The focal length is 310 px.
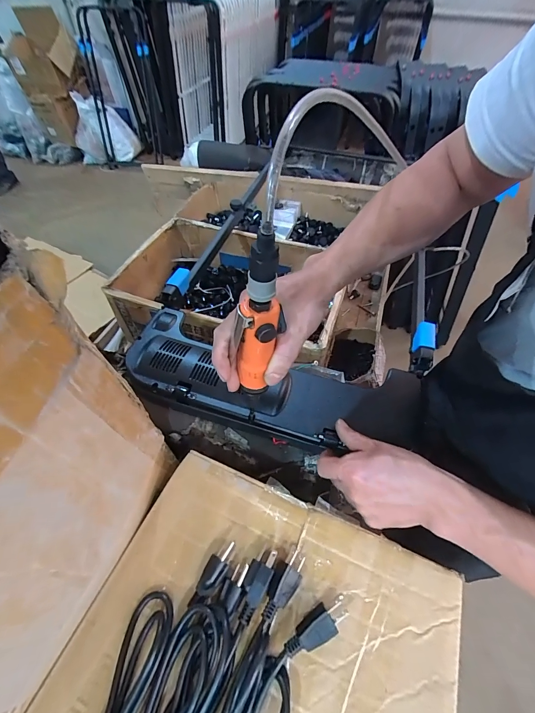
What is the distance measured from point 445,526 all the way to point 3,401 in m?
0.397

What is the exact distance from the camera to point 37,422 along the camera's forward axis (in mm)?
209

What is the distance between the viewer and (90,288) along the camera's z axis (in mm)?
1816

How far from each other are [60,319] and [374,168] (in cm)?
115.0

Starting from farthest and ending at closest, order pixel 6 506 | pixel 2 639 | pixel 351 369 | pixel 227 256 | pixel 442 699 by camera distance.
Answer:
pixel 227 256 > pixel 351 369 > pixel 442 699 > pixel 2 639 > pixel 6 506

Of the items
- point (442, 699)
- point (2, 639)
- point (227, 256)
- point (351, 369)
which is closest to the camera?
point (2, 639)

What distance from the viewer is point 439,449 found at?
1.658 ft

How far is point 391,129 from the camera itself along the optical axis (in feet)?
3.349

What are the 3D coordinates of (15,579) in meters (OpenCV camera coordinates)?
(-0.175, 0.155, 0.215)

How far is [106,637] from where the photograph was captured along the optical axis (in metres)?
0.301

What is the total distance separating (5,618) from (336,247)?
0.426 metres

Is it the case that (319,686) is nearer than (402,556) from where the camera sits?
Yes

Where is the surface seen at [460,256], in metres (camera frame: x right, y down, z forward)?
(0.712, -0.370, 1.147)

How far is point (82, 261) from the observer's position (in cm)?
200.4

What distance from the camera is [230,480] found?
385 mm

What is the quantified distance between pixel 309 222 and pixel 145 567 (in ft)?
3.501

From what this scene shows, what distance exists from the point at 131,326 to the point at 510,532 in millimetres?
779

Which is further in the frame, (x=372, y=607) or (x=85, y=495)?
(x=372, y=607)

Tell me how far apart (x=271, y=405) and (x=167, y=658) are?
0.290m

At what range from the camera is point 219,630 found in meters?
0.301

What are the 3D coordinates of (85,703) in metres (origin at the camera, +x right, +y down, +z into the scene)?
(-0.160, 0.306, 0.274)

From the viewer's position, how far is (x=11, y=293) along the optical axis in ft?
0.595
